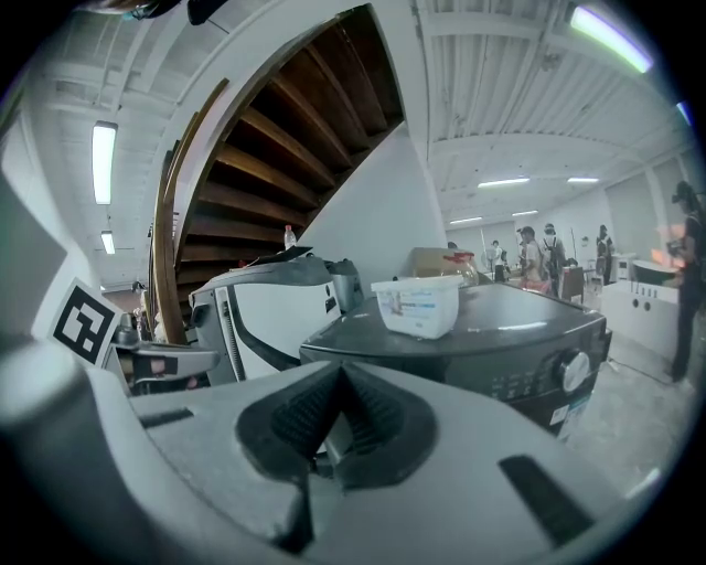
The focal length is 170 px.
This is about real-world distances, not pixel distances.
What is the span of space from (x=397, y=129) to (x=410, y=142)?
22.4cm

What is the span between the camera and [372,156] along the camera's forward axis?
154.7 centimetres

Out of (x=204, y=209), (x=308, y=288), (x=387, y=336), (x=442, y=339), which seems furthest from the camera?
(x=204, y=209)

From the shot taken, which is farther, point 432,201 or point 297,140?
point 432,201

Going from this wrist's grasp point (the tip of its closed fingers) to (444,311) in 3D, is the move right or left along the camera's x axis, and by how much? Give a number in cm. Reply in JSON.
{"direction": "right", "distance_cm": 15.1}

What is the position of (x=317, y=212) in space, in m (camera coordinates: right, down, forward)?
(-0.324, -0.781, 1.783)

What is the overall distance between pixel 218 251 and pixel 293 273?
1198 mm

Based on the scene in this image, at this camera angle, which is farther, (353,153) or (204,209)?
(353,153)

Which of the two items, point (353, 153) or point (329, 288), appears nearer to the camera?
point (329, 288)

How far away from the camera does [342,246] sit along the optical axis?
174.1 centimetres

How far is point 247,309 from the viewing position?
531 mm

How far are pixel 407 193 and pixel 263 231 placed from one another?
151.0 centimetres

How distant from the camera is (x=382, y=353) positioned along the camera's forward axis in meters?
0.24

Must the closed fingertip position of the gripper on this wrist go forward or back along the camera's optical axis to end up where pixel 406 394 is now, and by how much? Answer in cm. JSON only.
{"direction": "back", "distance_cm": 3.9}

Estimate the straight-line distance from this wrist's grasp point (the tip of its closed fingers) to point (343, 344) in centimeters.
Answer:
20.2

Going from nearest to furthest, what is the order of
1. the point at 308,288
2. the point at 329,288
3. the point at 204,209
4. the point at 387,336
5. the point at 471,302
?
the point at 387,336 < the point at 471,302 < the point at 308,288 < the point at 329,288 < the point at 204,209

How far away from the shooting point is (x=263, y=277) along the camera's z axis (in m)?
0.54

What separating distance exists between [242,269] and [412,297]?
61.3 centimetres

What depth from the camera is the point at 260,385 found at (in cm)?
7.0

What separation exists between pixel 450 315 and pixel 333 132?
1.69 m

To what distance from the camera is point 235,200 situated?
1039 mm

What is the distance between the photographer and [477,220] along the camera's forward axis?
3726 millimetres

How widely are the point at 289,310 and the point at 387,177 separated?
1685 millimetres

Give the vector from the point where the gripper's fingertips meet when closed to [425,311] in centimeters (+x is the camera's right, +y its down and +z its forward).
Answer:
(13.0, -0.7, 13.5)

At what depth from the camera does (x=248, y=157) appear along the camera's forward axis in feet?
2.93

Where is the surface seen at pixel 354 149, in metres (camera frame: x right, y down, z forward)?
(0.092, -1.384, 1.477)

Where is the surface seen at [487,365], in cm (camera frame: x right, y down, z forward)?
(19.0, 11.3, 17.1)
